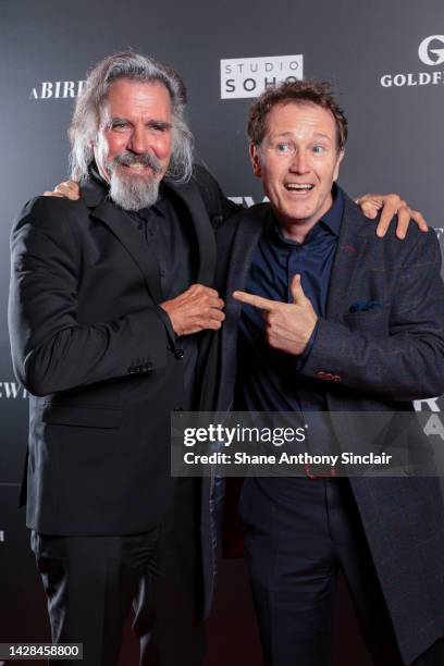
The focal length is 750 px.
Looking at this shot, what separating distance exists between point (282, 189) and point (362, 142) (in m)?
0.95

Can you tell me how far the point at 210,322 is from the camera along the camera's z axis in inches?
72.4

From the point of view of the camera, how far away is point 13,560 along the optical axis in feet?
9.98

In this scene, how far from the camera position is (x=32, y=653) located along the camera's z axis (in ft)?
9.51

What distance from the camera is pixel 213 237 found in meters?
2.04

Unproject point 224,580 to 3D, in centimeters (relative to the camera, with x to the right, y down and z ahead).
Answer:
(1, 96, 291)

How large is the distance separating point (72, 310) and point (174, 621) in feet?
3.03

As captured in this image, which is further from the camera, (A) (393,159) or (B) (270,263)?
(A) (393,159)

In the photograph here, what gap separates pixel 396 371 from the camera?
1658 mm

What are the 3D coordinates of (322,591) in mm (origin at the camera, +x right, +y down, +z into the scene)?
(247, 635, 1838)

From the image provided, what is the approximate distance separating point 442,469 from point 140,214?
4.65ft

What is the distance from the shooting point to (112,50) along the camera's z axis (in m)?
2.80

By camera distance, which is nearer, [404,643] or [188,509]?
[404,643]

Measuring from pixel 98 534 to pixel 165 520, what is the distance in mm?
198

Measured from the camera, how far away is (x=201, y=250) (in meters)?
1.99

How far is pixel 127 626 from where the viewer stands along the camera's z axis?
117 inches

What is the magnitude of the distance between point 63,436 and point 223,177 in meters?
1.28

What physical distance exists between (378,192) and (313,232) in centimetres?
90

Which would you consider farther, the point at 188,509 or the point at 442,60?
the point at 442,60

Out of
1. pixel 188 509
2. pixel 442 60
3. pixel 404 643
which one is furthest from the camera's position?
pixel 442 60

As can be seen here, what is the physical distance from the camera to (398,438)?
180 centimetres

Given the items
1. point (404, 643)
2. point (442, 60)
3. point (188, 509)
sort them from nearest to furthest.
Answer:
1. point (404, 643)
2. point (188, 509)
3. point (442, 60)

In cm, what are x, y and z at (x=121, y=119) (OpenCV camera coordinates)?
(-26, -55, 193)
